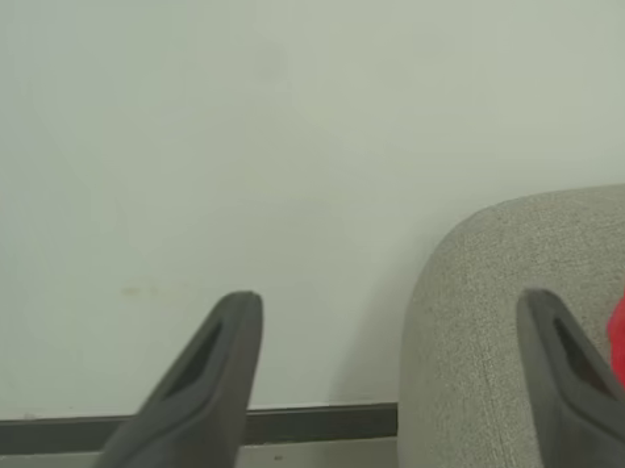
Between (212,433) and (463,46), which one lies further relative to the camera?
(463,46)

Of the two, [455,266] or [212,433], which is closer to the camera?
[212,433]

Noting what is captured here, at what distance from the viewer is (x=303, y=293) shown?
59.3cm

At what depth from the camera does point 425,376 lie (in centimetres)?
38.5

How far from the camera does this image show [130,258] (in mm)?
592

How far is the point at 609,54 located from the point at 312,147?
228 mm

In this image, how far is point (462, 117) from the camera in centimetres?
48.8

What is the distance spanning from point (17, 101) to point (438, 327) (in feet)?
1.17

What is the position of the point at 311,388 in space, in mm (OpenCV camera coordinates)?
(4, 156, 657)

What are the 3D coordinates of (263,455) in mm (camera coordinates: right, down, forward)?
(-47, 235, 692)

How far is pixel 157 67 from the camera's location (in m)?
0.50

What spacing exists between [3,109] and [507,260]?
15.26 inches

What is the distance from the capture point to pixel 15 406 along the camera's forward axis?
709 mm

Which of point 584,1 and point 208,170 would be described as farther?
point 208,170

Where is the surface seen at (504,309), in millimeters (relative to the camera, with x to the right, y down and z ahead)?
(109, 42, 349)

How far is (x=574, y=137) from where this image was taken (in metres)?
0.48

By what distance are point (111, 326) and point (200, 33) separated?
0.963 ft

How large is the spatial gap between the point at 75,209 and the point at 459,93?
12.72 inches

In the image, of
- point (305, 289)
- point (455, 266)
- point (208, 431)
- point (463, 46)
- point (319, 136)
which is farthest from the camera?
point (305, 289)

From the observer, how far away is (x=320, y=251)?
1.860 feet

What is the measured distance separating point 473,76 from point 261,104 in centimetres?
15.7

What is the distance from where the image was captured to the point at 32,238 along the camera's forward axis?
0.59m

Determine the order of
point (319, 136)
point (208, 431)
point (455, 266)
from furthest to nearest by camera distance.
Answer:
point (319, 136) → point (455, 266) → point (208, 431)
